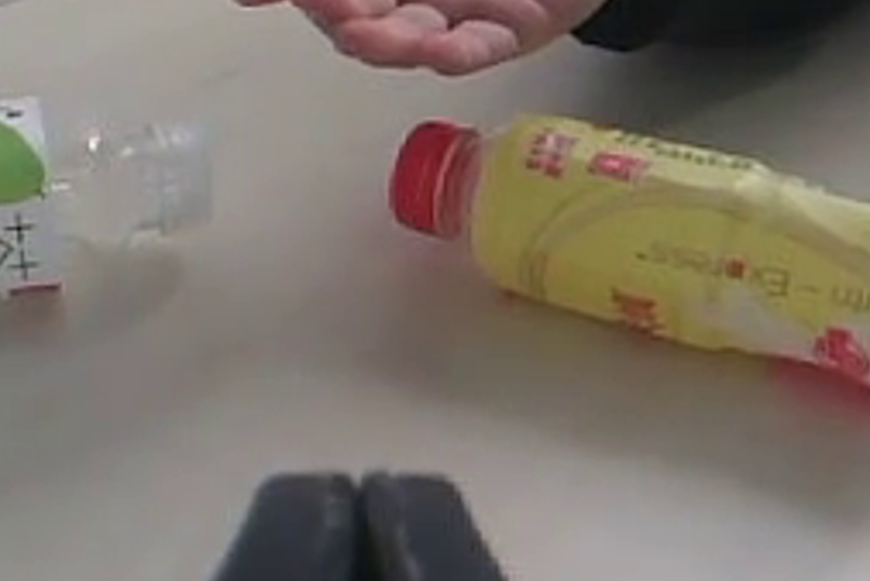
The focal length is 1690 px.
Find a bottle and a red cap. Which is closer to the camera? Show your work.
Bottle: pixel (692, 245), depth ≈ 53.7 cm
Red cap: pixel (424, 159), depth ≈ 59.7 cm
Depths: 53.7 < 59.7
Closer to the camera: bottle
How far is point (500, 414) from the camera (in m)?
0.536
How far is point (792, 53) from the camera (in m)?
0.757
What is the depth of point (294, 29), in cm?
80.1
